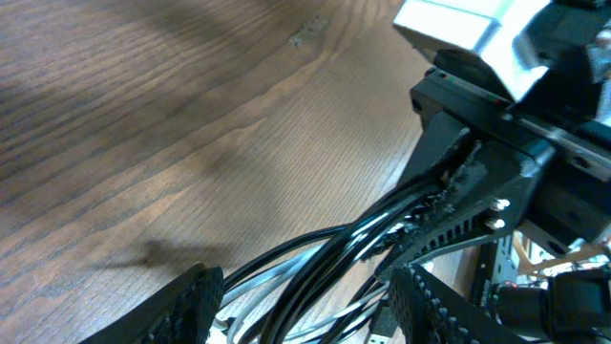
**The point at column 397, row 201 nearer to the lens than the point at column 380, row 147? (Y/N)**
Y

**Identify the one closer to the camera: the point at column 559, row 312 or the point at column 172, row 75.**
the point at column 172, row 75

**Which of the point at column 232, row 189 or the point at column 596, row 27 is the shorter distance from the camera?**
the point at column 596, row 27

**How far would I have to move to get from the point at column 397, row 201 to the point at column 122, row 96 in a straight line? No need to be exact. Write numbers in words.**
twenty-one centimetres

